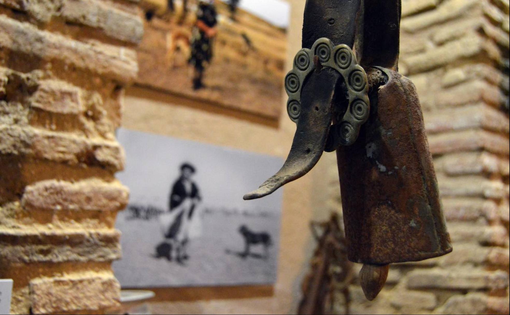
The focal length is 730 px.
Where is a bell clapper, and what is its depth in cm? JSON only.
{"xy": [373, 279], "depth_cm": 79.4}
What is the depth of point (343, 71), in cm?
76.4
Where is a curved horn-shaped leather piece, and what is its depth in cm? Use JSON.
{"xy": [306, 131], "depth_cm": 77.2}
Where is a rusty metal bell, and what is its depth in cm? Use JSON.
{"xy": [391, 183], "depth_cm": 78.8}
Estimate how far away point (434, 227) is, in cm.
77.6
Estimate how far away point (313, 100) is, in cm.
77.5
